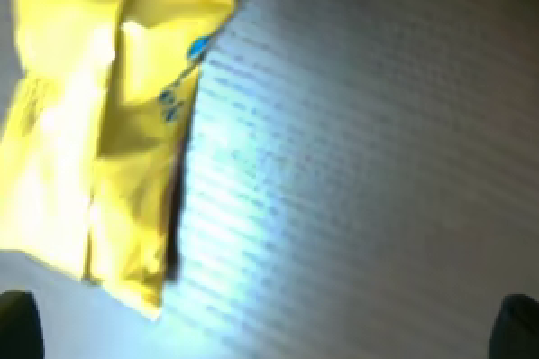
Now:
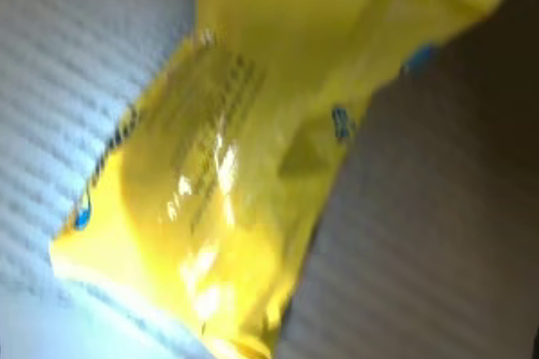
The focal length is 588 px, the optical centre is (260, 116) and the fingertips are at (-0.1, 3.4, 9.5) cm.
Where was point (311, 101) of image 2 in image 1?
[111, 98]
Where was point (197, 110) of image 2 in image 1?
[31, 115]
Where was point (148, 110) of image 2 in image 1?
[10, 118]
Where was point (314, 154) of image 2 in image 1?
[142, 134]
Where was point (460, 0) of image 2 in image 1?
out of view
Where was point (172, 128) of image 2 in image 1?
[24, 131]
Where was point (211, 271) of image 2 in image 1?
[88, 237]
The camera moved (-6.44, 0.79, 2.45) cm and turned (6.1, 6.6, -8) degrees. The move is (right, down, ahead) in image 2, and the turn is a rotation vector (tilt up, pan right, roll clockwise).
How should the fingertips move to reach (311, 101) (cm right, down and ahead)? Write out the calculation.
Same point in image 1: (111, 98)
Lens distortion: small
Without the rotation = (111, 98) rotated by (-6.1, -6.6, 8) degrees = (36, 135)
Disparity in x = 36 - 311 = -275 px
Pixels from centre = 36 - 260 = -224 px
Depth = (focal length * move right - pixels from centre * move ahead) / disparity = (588 * (-6.44) - (-224) * 2.45) / (-275) = (-3786.72 - (-548.8)) / (-275) = -3237.92 / (-275) = 11.8 cm
Right of the camera = (x - centre x) * depth / focal length = (311 - 260) * 11.8 / 588 = 1.0 cm
Down from the camera = (y - centre y) * depth / focal length = (101 - 116) * 11.8 / 588 = -0.3 cm
Offset = (right, down, depth) - fingertips = (1.0, -0.3, 11.8) - (-0.1, 3.4, 9.5) = (1.1, -3.7, 2.3) cm
Between the fingers? no
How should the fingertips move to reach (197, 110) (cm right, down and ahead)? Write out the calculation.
Same point in image 1: (31, 115)
Lens distortion: small
Without the rotation = (31, 115) rotated by (-6.1, -6.6, 8) degrees = (-54, 141)
Disparity in x = -54 - 197 = -251 px
Pixels from centre = -54 - 260 = -314 px
Depth = (focal length * move right - pixels from centre * move ahead) / disparity = (588 * (-6.44) - (-314) * 2.45) / (-251) = (-3786.72 - (-769.3)) / (-251) = -3017.42 / (-251) = 12.0 cm
Right of the camera = (x - centre x) * depth / focal length = (197 - 260) * 12.0 / 588 = -1.3 cm
Down from the camera = (y - centre y) * depth / focal length = (110 - 116) * 12.0 / 588 = -0.1 cm
Offset = (right, down, depth) - fingertips = (-1.3, -0.1, 12.0) - (-0.1, 3.4, 9.5) = (-1.2, -3.5, 2.5) cm
Between the fingers? no
